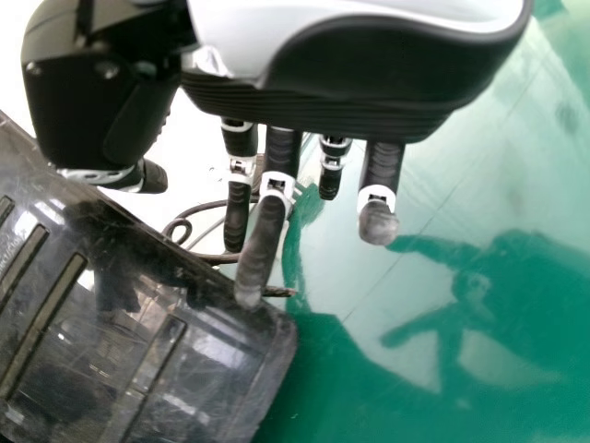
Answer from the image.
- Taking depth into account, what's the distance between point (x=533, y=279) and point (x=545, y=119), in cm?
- ~7.0 cm
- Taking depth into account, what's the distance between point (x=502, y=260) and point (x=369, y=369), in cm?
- ~6.2 cm
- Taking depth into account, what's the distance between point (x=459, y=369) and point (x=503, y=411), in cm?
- ~2.1 cm
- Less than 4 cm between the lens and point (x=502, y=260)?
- No
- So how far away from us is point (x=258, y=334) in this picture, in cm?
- ~13.8 cm
